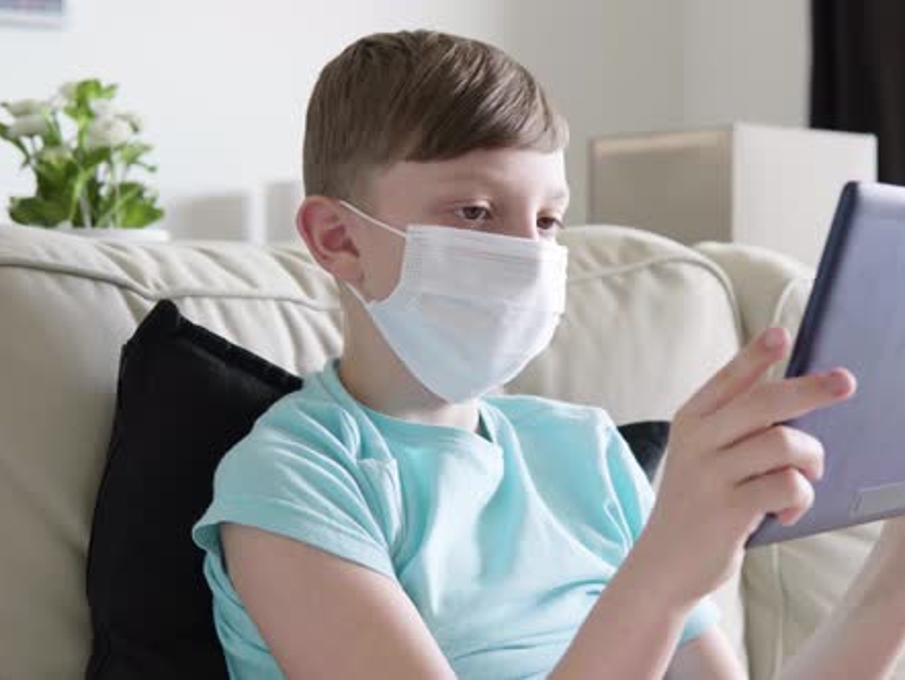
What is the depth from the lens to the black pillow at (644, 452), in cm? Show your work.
Edges: (649, 420), (649, 479)
Real size parallel to the image plane ≈ 5.3 cm
Apparent size = 479 - 420 = 59 px
Focal length ≈ 1430 px
Depth = focal length × real size / apparent size = 1430 × 5.3 / 59 = 128.5 cm
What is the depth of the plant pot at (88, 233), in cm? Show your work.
Edges: (6, 227), (168, 231)
Real size parallel to the image plane ≈ 27.0 cm
Apparent size = √((168 - 6)² + (231 - 227)²) = 162 px
Depth = focal length × real size / apparent size = 1430 × 27.0 / 162 = 238.3 cm
